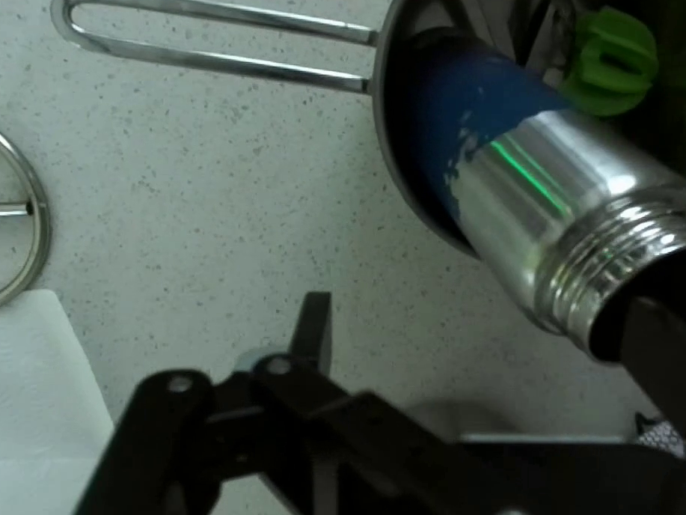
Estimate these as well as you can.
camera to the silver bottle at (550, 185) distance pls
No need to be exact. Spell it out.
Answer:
nineteen centimetres
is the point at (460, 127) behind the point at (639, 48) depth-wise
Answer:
nope
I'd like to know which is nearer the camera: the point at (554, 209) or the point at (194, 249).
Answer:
the point at (554, 209)
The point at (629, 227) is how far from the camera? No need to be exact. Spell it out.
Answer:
seventeen centimetres
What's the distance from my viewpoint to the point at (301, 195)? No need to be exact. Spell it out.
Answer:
thirty-six centimetres
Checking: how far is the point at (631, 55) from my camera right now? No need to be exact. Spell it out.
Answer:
thirty-one centimetres
